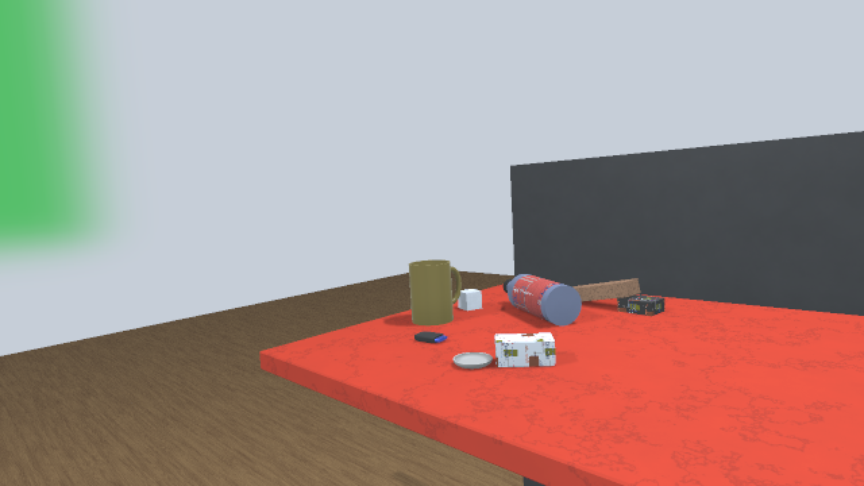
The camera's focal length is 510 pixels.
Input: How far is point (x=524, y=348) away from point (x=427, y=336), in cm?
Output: 18.3
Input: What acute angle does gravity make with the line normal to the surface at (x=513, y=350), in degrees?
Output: 90
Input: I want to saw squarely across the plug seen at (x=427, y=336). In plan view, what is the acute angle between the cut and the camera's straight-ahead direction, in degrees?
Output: 36
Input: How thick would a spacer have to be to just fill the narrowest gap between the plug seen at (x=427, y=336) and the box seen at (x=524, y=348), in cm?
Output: 11.0
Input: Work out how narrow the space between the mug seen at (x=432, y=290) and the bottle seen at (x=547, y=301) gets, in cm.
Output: 8.7
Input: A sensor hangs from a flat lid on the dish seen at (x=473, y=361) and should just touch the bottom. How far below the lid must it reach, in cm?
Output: 0.6
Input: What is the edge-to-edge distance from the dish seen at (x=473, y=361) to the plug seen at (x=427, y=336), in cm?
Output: 8.0
